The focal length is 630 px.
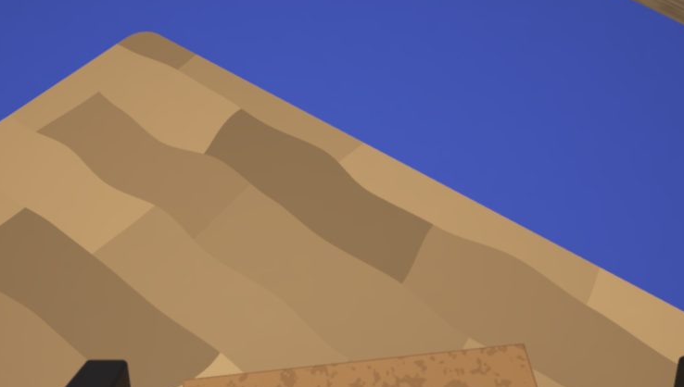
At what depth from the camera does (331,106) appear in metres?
0.304

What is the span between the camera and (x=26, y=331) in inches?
9.15

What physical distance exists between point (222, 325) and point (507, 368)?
10.2 cm

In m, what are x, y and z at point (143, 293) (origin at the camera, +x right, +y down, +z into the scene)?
(-0.076, 0.039, 0.241)

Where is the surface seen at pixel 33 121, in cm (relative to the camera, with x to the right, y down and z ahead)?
(-14.9, -3.5, 30.2)

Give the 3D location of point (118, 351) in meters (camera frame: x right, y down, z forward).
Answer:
(-0.081, 0.057, 0.227)

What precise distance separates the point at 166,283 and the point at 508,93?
7.18 inches

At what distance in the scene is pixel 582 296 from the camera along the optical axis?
0.237m

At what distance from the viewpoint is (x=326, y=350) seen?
0.226m

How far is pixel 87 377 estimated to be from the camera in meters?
0.108

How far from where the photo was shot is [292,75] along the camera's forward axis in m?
0.319

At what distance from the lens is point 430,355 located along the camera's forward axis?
198mm

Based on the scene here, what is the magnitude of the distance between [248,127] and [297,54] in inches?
2.27

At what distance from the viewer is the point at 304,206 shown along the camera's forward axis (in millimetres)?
266

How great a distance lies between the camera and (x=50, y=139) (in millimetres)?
294
